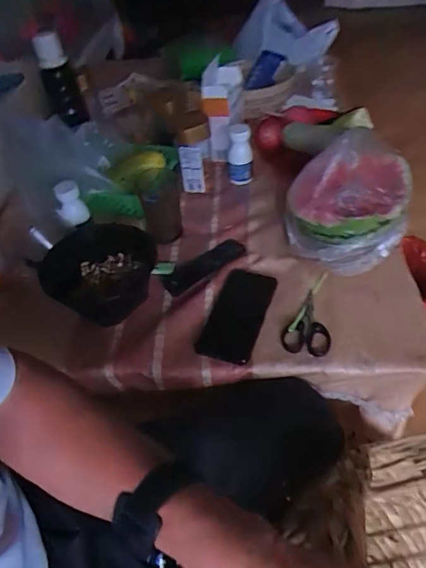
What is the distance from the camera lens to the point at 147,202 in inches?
29.54

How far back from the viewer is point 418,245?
995mm

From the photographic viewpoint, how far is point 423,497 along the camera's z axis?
66.8 centimetres

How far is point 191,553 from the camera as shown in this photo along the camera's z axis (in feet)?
0.925

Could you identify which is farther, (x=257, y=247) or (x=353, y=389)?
(x=257, y=247)

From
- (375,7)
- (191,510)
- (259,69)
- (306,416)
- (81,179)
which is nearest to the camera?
(191,510)

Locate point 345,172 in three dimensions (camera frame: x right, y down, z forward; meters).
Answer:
(0.191, -0.161, 0.642)

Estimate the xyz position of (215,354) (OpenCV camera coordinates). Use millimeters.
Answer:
(4, 95, 600)

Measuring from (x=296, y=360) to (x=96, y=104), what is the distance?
960 mm

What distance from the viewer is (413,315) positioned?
60.9 cm

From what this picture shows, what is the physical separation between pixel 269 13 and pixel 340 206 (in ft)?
2.602

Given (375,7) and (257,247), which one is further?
(375,7)

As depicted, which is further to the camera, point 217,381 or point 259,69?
point 259,69

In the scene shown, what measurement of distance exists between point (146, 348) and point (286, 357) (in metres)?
0.193

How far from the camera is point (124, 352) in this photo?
2.041ft

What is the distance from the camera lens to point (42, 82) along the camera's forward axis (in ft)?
2.854

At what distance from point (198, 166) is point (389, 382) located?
48.9 centimetres

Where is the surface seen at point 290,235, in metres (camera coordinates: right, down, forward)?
(0.118, -0.074, 0.676)

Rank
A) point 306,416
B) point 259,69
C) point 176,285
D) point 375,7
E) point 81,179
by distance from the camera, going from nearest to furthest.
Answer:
point 306,416
point 176,285
point 81,179
point 259,69
point 375,7

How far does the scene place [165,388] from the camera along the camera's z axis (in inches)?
24.67

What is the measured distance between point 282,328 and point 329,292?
3.80 inches

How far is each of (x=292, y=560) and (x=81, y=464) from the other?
0.580 ft

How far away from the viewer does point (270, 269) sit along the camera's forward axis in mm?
706
